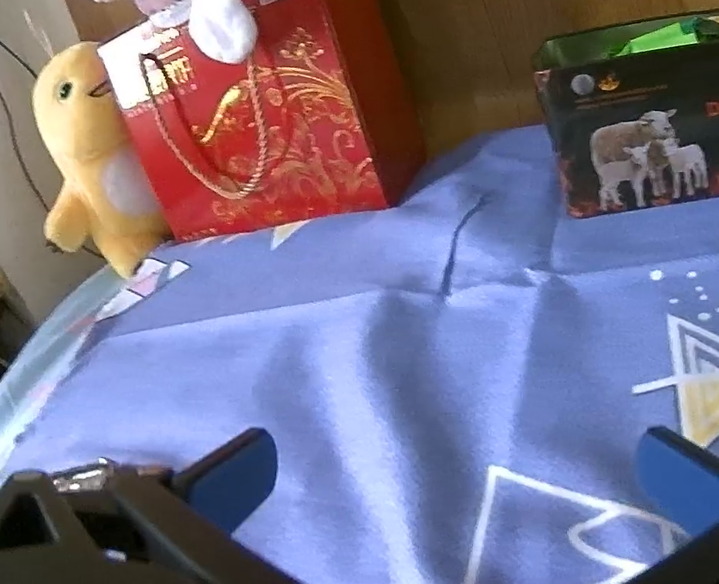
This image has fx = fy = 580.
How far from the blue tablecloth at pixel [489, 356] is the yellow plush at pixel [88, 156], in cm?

About 40.1 centimetres apart.

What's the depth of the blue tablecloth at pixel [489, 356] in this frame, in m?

About 0.224 metres.

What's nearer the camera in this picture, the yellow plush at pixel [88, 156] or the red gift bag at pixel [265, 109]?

The closer one is the red gift bag.

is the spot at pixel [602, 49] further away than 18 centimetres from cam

Yep.

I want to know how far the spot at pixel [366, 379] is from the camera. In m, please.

About 0.239 metres.

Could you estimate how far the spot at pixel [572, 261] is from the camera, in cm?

Roughly 25.3 centimetres from the viewpoint.

